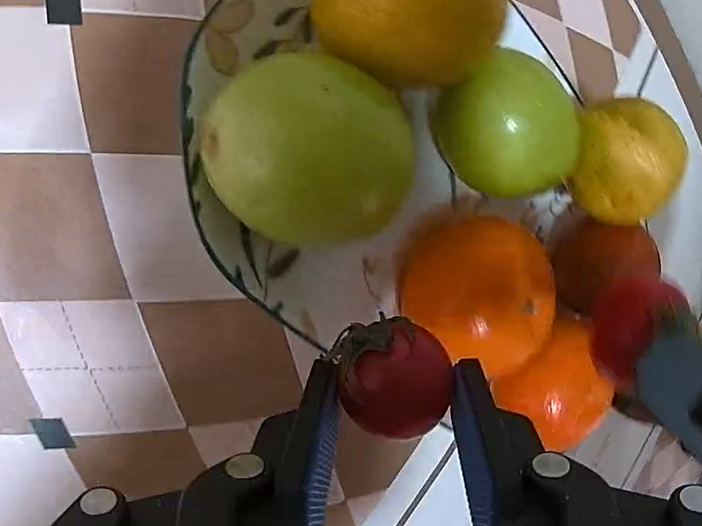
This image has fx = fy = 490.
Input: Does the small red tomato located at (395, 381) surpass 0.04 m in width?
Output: no
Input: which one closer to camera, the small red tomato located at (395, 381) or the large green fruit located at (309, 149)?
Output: small red tomato
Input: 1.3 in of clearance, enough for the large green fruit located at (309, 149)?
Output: no
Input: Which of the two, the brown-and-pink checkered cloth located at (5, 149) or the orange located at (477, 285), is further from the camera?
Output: orange
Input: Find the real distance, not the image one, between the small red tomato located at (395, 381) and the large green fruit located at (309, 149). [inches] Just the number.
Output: 2.6
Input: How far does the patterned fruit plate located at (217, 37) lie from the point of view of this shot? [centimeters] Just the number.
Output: 14.7
